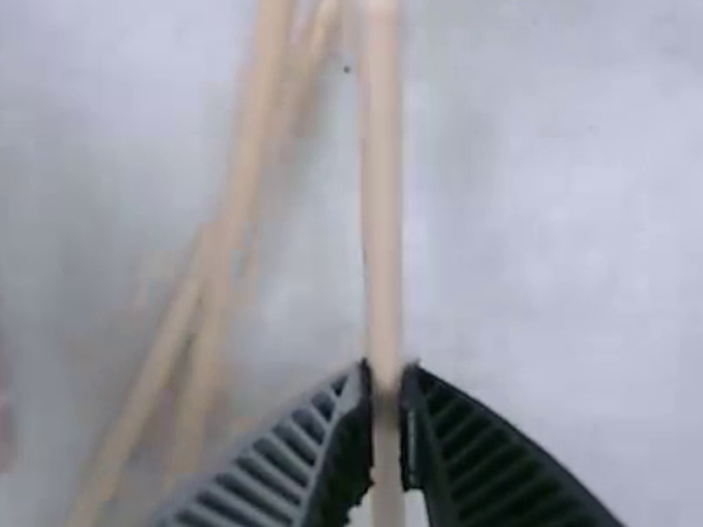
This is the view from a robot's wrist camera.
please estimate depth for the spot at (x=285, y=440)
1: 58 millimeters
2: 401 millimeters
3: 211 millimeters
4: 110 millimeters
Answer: 4
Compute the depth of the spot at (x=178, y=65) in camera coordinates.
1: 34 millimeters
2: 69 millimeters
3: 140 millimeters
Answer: 3
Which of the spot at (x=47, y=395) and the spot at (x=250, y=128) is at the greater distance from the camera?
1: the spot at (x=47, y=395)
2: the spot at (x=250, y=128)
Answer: 1
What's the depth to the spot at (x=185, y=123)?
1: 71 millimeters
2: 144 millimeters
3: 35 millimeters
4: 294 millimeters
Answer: 2
